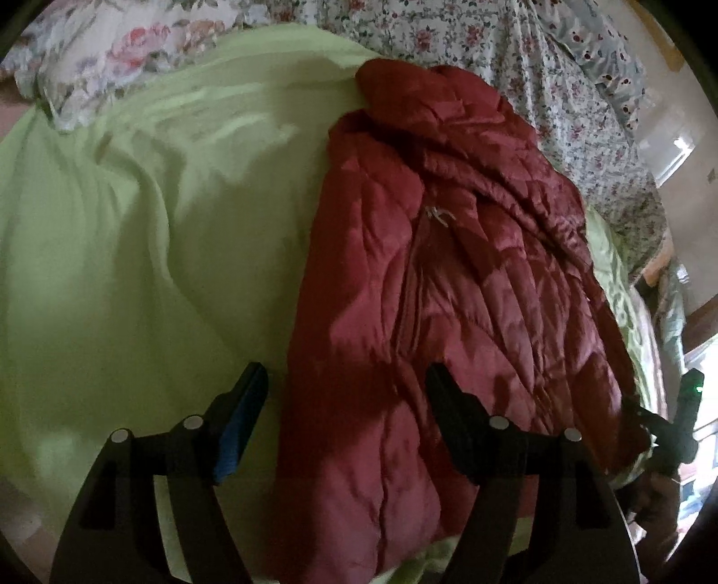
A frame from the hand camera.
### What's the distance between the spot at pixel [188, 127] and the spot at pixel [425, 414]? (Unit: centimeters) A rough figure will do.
It comes to 29 centimeters.

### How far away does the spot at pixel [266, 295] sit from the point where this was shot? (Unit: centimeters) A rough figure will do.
Looks like 16 centimeters.

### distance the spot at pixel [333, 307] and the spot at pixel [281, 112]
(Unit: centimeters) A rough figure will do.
About 24 centimeters.

